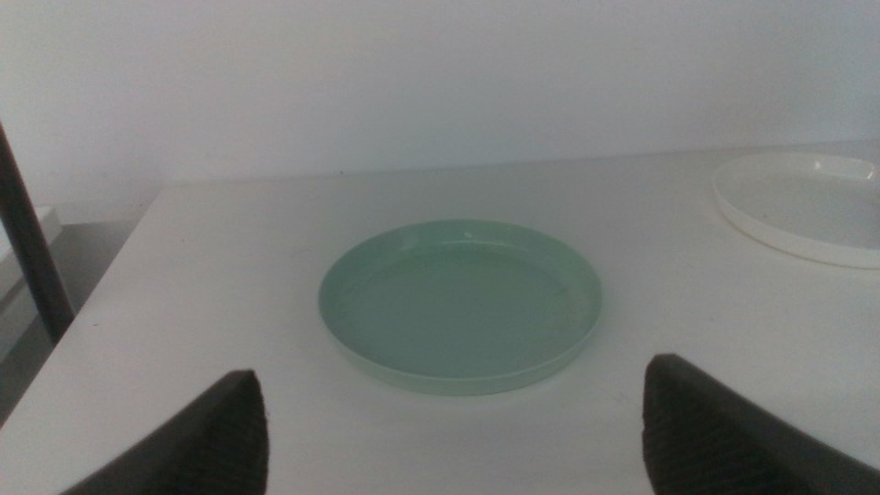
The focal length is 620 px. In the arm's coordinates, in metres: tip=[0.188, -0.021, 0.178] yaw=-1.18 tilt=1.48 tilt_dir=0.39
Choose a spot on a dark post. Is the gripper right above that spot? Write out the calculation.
Dark post: pixel (30, 234)
Where the gripper would land: below the image
Offset right in the image ≈ -0.262 m
Offset up in the image ≈ 0.267 m
Image right, in the arm's axes = (cos(yaw), sin(yaw)) = (cos(-1.18), sin(-1.18)) = (0.381, -0.925)
Image up, in the arm's axes = (-sin(yaw), cos(yaw)) = (0.925, 0.381)
Move = offset right × image right + offset up × image up = -0.262 × (0.381, -0.925) + 0.267 × (0.925, 0.381) = (0.147, 0.344) m
Goal = tip + move = (0.188, -0.021) + (0.147, 0.344) = (0.335, 0.323) m
Distance to move = √(0.147² + 0.344²) = 0.374 m
Lined up (within 0.02 m)? 0.374 ≥ 0.02, so no
